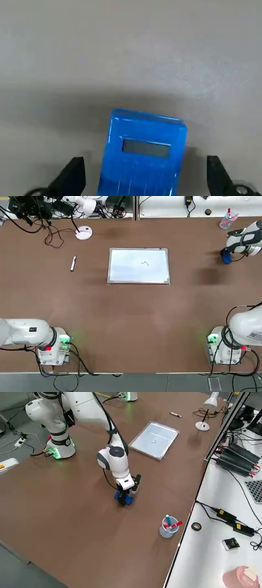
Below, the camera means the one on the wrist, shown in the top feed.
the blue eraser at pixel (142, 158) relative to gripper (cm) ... 0.2 left, then 0.8 up, then 1.7 back
